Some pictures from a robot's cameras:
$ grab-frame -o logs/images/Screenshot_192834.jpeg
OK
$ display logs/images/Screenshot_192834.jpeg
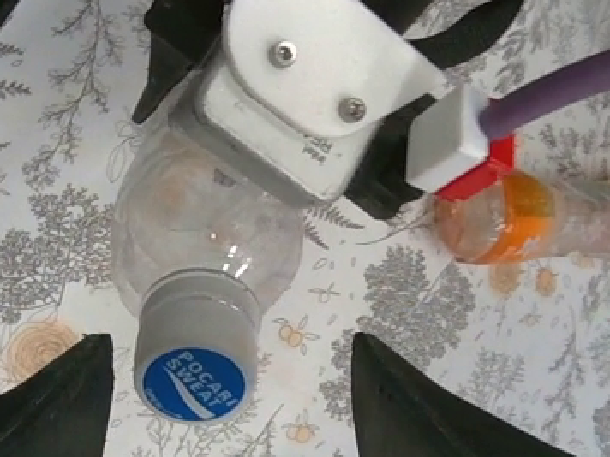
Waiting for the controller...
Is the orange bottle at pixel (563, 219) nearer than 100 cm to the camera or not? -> Yep.
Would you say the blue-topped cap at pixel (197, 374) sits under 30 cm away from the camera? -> Yep.
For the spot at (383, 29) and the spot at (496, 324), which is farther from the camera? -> The spot at (496, 324), it's more distant.
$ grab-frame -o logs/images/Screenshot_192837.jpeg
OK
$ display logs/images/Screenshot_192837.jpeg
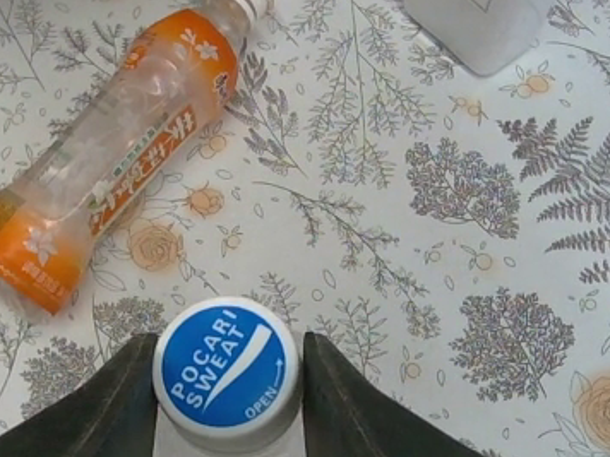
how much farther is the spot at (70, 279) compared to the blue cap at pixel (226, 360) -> That's about 19.1 cm.
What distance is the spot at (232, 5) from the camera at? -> Approximately 38.2 cm.
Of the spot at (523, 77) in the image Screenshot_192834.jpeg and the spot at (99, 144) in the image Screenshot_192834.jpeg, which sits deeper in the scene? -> The spot at (523, 77) in the image Screenshot_192834.jpeg is further.
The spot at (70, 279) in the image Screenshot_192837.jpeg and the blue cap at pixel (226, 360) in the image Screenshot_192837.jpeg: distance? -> About 21.5 cm apart.
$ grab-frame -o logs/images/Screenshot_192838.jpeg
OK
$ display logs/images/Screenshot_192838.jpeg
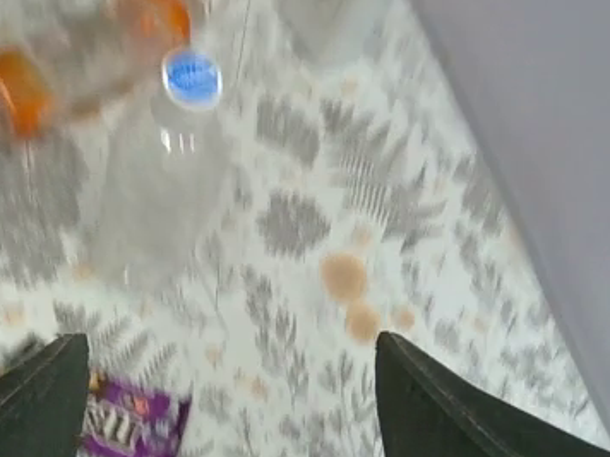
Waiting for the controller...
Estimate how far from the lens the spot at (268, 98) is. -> Somewhere near 59.7 cm.
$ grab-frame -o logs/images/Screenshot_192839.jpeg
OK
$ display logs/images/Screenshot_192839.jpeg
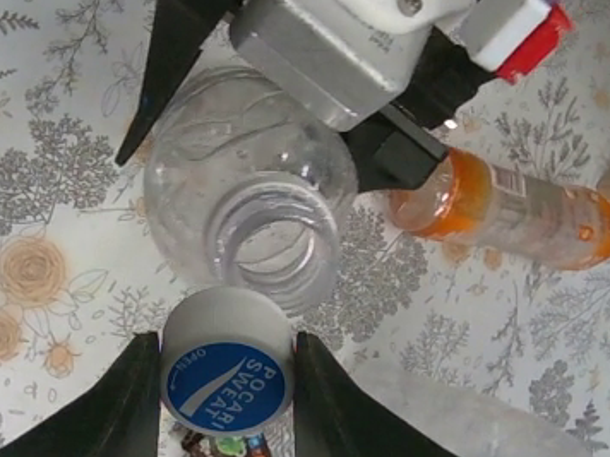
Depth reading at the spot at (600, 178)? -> I'd say 59.6 cm.
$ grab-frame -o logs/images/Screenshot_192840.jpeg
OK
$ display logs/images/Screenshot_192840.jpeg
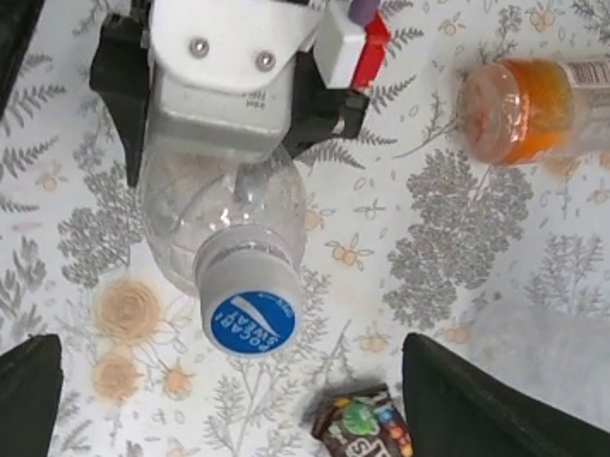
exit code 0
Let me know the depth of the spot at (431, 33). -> Looks like 45.4 cm.
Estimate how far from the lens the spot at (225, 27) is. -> I'd say 19.9 cm.
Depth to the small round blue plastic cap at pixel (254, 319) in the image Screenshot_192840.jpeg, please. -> Roughly 19.1 cm from the viewpoint.
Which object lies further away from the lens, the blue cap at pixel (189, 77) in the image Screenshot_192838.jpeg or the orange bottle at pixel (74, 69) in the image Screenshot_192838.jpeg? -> The orange bottle is the farther one.
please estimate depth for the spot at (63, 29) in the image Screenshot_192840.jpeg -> I'd say 39.1 cm.
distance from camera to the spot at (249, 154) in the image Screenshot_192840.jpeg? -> Estimated at 21.2 cm.
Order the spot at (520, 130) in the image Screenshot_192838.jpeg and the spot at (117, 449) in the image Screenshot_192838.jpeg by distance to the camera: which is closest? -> The spot at (117, 449) in the image Screenshot_192838.jpeg, by the look of it.
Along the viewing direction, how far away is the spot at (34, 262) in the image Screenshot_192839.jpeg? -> 37.4 cm or so.
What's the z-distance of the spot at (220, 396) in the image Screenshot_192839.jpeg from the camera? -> 13.5 cm from the camera.
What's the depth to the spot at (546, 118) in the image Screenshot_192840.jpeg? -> Its depth is about 40.4 cm.
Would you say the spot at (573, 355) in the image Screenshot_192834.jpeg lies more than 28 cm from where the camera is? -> Yep.
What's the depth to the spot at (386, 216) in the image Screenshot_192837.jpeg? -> 38.0 cm or so.
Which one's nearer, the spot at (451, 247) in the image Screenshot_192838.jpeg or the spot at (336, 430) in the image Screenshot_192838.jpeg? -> It looks like the spot at (336, 430) in the image Screenshot_192838.jpeg is nearer.
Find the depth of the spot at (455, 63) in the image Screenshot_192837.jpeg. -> Roughly 42.4 cm.
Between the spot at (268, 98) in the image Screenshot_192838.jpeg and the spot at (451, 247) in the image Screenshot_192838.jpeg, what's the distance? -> Looks like 20.5 cm.
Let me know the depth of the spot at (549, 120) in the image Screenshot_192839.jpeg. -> That's 56.5 cm.
